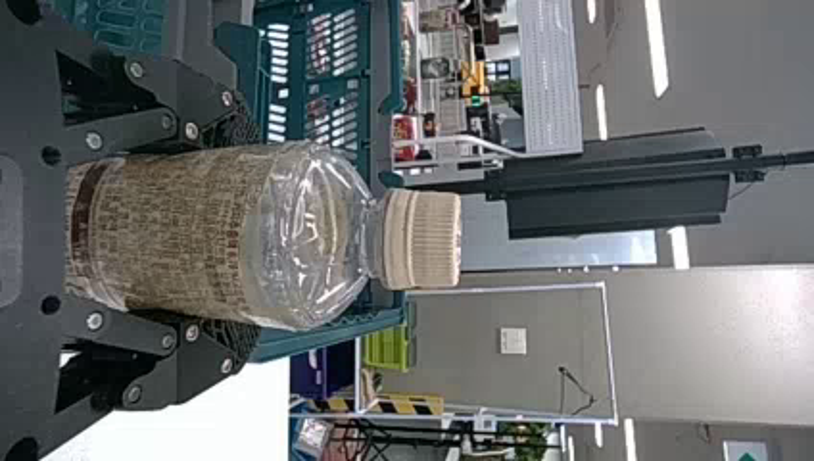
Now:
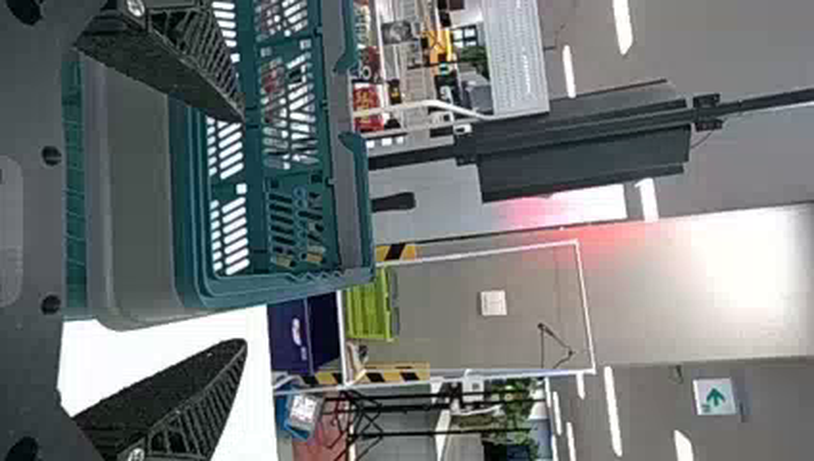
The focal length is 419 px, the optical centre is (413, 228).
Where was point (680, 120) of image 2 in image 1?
[719, 169]
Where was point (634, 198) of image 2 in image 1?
[665, 245]
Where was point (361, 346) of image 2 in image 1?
[376, 374]
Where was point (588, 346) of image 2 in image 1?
[611, 395]
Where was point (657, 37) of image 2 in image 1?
[694, 82]
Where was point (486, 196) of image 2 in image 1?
[514, 233]
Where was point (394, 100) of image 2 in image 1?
[428, 133]
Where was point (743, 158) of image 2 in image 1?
[784, 210]
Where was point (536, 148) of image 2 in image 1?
[567, 189]
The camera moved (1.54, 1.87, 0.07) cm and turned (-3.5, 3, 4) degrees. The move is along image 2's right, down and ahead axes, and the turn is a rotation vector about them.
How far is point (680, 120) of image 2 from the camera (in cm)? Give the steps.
Same point in image 1: (719, 169)
Lens distortion: small
Corrected for the turn = (719, 169) rotated by (3.5, -3, -4) degrees = (684, 125)
Parallax in y = 125 - 120 = 5 px, too small to triangulate
Estimated depth ~ 132.1 cm
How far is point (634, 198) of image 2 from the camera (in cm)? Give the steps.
Same point in image 1: (665, 245)
Lens distortion: small
Corrected for the turn = (665, 245) rotated by (3.5, -3, -4) degrees = (636, 203)
Parallax in y = 203 - 198 = 5 px, too small to triangulate
Estimated depth ~ 328.9 cm
